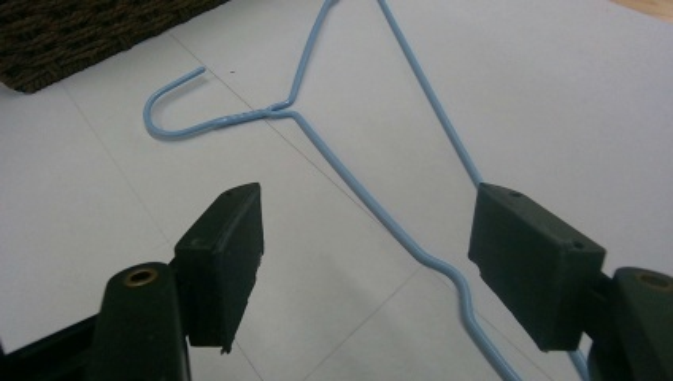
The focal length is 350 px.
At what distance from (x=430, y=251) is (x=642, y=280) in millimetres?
116

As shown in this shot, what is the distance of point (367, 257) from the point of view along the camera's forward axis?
0.18 m

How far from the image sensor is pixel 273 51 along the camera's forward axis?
0.901 feet

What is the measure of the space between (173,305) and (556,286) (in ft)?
0.24

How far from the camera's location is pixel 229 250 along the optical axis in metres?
0.07

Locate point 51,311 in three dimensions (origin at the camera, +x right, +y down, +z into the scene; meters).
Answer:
(-0.140, 0.060, 0.169)

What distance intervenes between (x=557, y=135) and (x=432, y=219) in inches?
4.18

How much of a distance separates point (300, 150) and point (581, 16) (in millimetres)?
265

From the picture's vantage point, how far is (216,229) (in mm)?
75

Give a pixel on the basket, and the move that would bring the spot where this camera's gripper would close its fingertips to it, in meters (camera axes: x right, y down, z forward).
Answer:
(78, 30), offset (-0.199, -0.124, 0.141)

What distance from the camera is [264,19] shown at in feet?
0.98

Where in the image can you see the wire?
(357,183)

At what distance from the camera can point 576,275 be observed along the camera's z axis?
0.220ft

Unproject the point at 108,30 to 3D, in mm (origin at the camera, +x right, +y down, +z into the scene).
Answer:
(-176, -123, 265)

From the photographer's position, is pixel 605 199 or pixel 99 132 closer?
pixel 605 199

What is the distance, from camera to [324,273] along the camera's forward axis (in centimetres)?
17.5

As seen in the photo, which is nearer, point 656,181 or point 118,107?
point 656,181

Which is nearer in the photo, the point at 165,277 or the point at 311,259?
the point at 165,277

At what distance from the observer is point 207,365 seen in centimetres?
15.4
